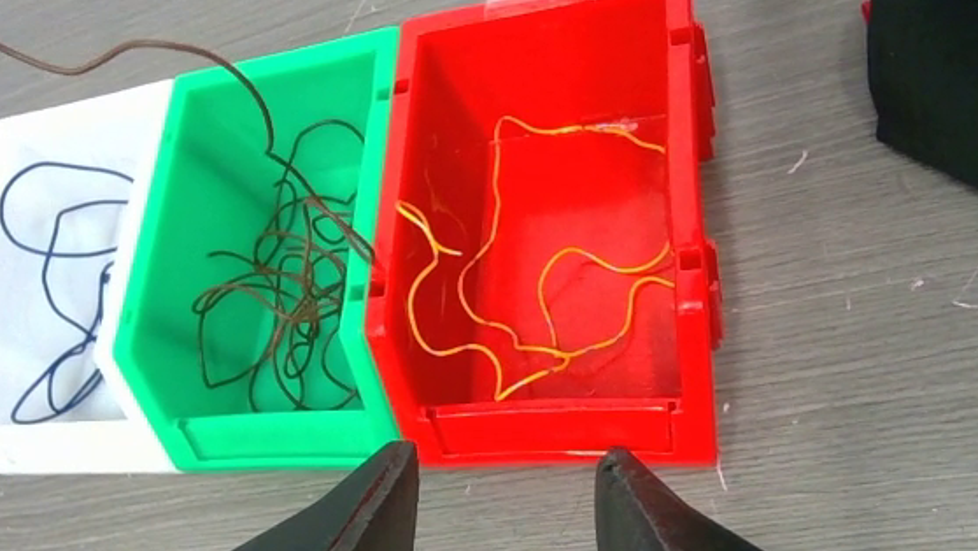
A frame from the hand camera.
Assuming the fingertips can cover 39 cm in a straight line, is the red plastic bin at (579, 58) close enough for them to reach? yep
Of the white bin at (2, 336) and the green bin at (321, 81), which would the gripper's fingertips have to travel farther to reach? the white bin
